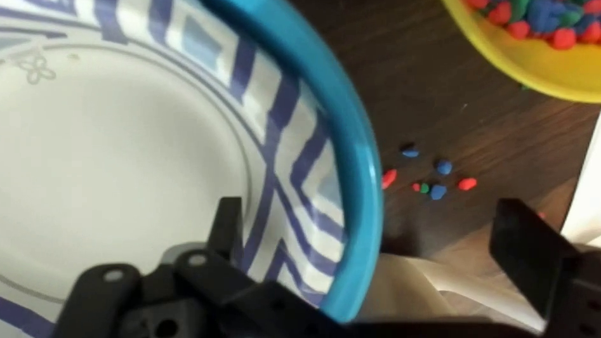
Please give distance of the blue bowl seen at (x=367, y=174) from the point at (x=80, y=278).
7.4 centimetres
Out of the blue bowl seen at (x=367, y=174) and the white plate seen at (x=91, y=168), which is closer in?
the blue bowl
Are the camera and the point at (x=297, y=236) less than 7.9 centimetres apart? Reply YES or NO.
NO
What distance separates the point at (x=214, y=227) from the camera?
13.3 centimetres
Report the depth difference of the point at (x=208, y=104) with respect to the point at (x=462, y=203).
-9.2 centimetres
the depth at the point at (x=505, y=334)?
9.5 centimetres
